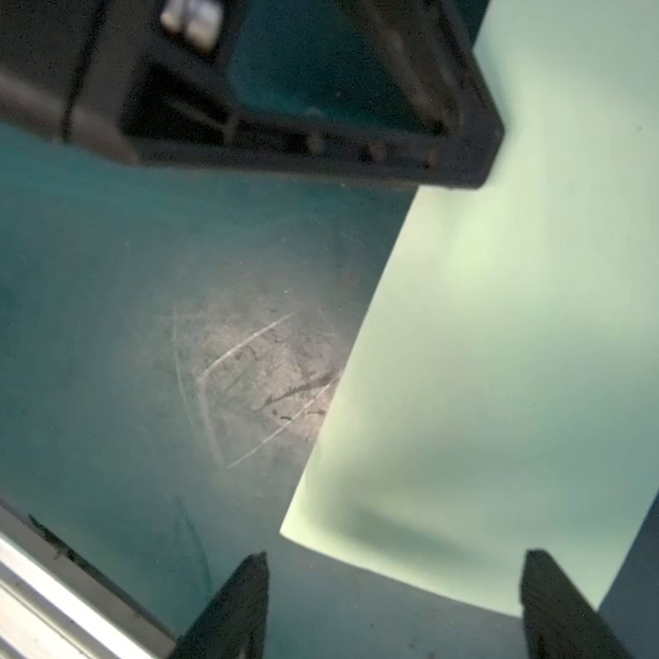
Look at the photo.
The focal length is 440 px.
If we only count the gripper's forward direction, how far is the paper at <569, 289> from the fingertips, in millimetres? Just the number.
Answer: 62
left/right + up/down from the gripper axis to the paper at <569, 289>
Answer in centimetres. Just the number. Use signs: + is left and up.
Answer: (-5.8, 3.9)
